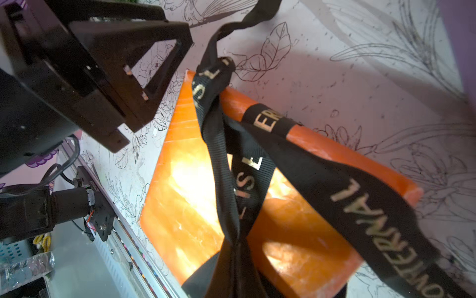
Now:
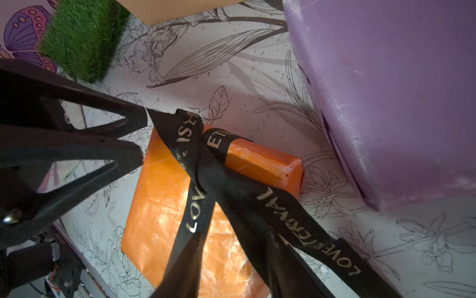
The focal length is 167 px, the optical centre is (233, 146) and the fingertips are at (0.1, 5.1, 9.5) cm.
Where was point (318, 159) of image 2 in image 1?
[434, 134]
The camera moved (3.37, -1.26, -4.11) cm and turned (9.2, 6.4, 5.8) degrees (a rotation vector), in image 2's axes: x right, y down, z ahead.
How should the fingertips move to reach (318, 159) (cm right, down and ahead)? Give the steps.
Match in image 1: (434, 134)
Lens distortion: small
With the camera's turn undone = (434, 134) rotated by (-9.2, -6.4, -5.8) degrees = (392, 144)
Shift in x = 392 - 318 = 74 px
Pixels from centre = 392 - 233 = 159 px
Depth = (focal length × move right - pixels from centre × move ahead) / shift = (167 × 3.37 - 159 × (-4.11)) / 74 = (562.79 - (-653.49)) / 74 = 1216.28 / 74 = 16.4 cm
Right of the camera = (x - centre x) × depth / focal length = (318 - 233) × 16.4 / 167 = 8.3 cm
Down from the camera = (y - centre y) × depth / focal length = (159 - 146) × 16.4 / 167 = 1.3 cm
Offset = (right, down, depth) - fingertips = (8.3, 1.3, 16.4) - (0.1, 5.1, 9.5) = (8.2, -3.8, 6.9) cm
Between the fingers? no
